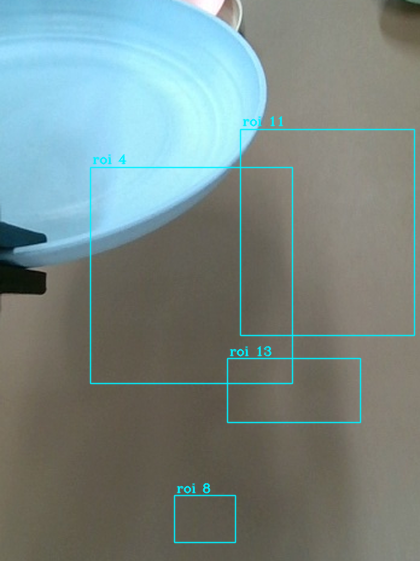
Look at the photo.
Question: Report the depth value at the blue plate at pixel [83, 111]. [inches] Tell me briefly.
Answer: Roughly 8.4 inches.

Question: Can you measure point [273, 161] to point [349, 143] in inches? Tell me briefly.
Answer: Roughly 2.8 inches.

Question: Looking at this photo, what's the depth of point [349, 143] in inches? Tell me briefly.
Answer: Around 17.3 inches.

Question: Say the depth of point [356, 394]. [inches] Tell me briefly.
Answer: About 12.9 inches.

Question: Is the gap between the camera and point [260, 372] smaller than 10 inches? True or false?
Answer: False.

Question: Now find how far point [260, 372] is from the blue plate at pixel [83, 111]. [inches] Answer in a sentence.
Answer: My estimate is 8.9 inches.

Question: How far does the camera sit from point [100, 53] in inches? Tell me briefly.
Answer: 8.9 inches.

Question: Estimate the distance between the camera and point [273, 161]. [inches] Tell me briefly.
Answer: Around 18.0 inches.

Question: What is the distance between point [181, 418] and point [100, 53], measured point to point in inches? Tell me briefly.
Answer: Straight line: 10.0 inches.

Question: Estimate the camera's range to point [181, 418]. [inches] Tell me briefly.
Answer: Roughly 14.0 inches from the viewpoint.

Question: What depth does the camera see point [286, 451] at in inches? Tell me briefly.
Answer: Depth: 12.7 inches.

